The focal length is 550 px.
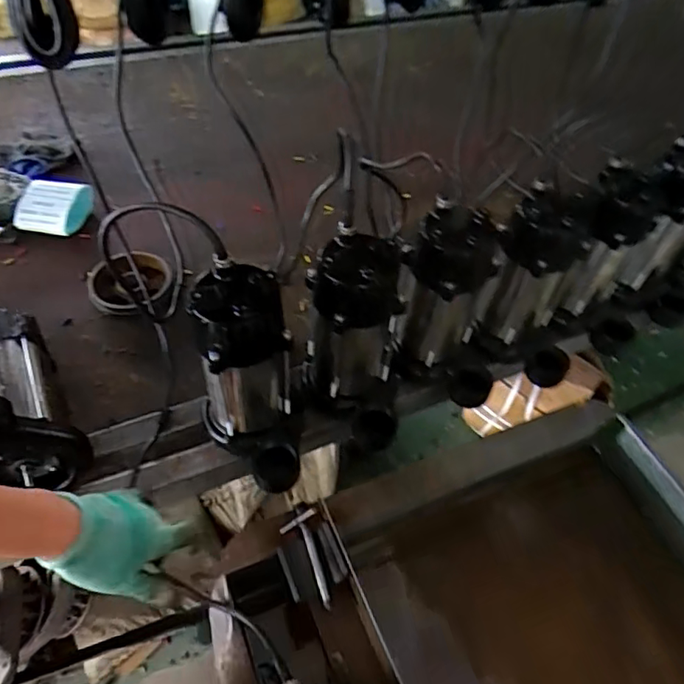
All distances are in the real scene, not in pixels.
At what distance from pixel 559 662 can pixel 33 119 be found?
1275 mm

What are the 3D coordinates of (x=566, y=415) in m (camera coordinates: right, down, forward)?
(0.299, 0.098, 0.726)

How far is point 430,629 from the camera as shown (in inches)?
26.28

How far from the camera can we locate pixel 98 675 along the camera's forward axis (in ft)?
3.73

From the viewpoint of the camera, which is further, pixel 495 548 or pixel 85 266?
pixel 85 266

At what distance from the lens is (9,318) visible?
0.68m

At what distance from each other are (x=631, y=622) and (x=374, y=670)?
356mm

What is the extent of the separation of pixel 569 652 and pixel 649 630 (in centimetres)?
10.1

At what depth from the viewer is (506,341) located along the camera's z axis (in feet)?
2.49

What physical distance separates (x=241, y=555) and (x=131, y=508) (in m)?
0.13

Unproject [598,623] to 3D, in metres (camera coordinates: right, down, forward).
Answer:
(0.318, 0.349, 0.674)

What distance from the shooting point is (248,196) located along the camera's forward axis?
0.98m

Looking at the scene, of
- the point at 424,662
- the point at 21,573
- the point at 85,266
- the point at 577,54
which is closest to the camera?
the point at 424,662

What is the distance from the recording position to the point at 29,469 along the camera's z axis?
600 millimetres

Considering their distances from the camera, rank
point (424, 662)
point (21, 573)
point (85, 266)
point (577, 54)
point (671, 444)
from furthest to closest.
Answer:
point (671, 444)
point (21, 573)
point (577, 54)
point (85, 266)
point (424, 662)

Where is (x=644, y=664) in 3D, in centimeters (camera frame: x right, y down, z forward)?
(35.8, 38.1, 64.4)

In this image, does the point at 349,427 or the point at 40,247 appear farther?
the point at 40,247

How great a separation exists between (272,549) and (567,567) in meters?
0.39

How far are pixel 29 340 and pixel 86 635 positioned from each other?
793 millimetres

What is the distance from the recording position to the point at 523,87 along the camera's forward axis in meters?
1.01

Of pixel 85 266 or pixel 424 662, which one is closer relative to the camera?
pixel 424 662

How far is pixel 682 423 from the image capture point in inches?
64.78

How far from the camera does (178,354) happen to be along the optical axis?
0.72m
